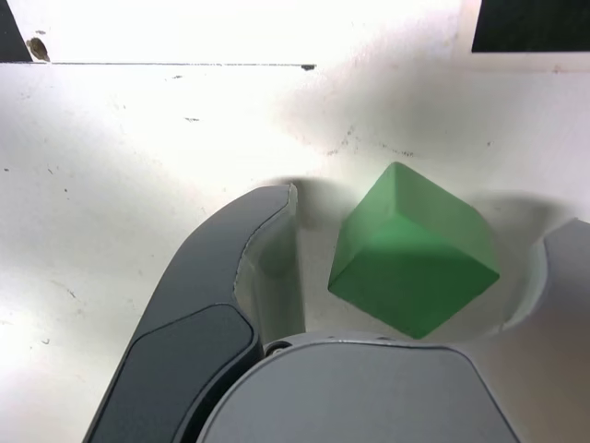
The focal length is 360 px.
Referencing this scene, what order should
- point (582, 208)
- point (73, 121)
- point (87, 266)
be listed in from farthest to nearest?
1. point (87, 266)
2. point (73, 121)
3. point (582, 208)

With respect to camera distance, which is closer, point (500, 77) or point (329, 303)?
point (500, 77)

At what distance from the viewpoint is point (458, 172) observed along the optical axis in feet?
0.441

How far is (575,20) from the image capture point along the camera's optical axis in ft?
0.340

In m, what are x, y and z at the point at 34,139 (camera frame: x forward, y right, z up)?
(0.170, -0.123, 0.039)

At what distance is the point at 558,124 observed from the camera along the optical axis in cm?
11.9

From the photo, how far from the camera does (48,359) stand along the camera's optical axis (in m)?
0.285

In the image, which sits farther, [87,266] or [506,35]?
[87,266]

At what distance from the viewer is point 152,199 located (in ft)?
0.569

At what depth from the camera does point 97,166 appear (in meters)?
0.170

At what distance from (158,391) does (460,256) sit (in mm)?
86

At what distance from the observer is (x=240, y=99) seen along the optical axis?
0.451 ft

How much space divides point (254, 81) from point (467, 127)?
0.256 feet

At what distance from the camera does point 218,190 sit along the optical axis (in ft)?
0.532

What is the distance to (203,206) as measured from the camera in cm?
16.9

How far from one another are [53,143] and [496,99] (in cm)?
18.8

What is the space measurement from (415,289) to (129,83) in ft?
0.437

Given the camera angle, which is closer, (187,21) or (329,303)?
(187,21)

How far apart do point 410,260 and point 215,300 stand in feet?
0.200

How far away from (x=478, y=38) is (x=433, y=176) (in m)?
0.048

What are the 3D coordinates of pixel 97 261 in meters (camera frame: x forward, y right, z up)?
(0.207, -0.113, -0.023)

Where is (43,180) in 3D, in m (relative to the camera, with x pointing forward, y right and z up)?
(0.182, -0.127, 0.021)

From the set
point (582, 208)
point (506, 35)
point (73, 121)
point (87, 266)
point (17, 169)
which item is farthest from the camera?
point (87, 266)
